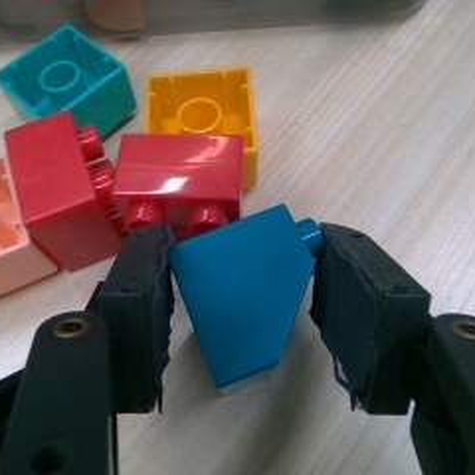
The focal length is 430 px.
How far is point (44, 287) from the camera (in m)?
0.13
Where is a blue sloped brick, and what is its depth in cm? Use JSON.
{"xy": [244, 291], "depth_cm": 8.3}
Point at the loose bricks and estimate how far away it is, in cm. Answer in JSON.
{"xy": [86, 179], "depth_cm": 10.8}
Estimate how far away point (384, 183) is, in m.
0.13
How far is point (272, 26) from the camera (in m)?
0.17
